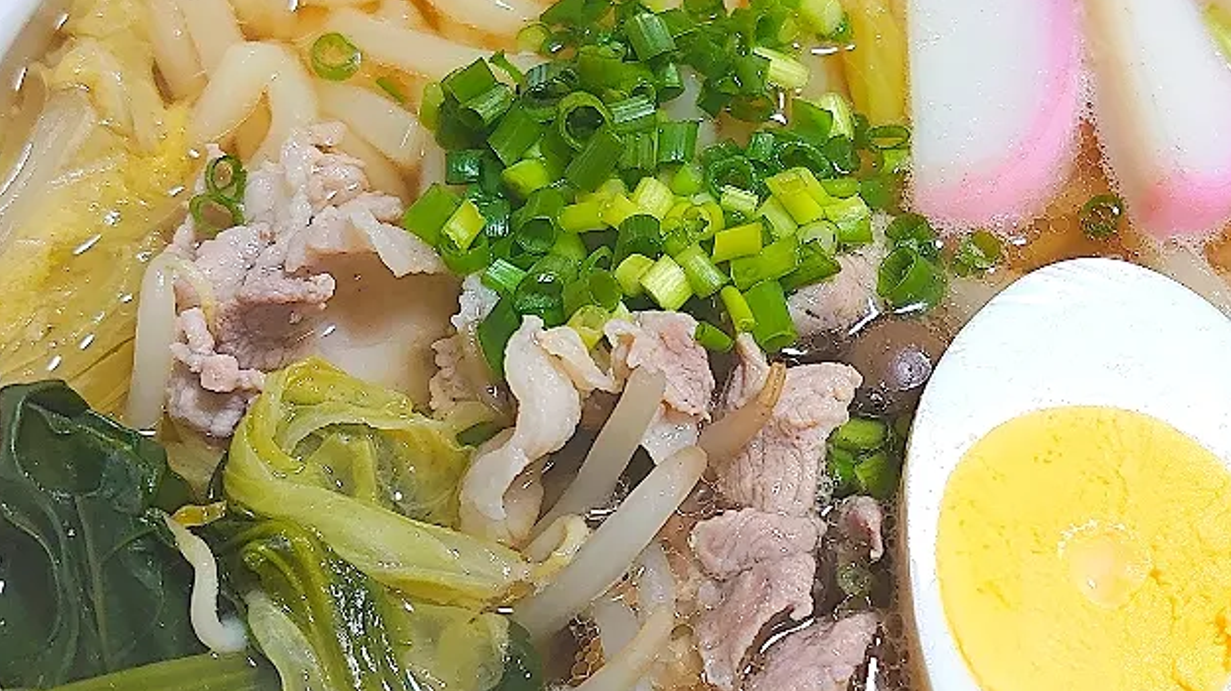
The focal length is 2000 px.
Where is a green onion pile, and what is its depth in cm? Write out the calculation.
Position in the image: (641, 166)
Edges: (438, 140), (905, 166)
Span in pixels = √((905 − 438)² + (166 − 140)²) = 468 px
Actual span ≈ 4.7 cm
Depth = focal length × actual span ÷ span in pixels = 2000 × 4.7 ÷ 468 = 20.1 cm
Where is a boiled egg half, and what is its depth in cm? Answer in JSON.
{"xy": [1123, 564], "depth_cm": 18.1}
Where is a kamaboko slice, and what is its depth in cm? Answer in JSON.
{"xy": [1153, 58], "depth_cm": 21.0}
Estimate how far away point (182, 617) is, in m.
0.17
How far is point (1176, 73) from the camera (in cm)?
21.0
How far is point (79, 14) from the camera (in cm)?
21.1
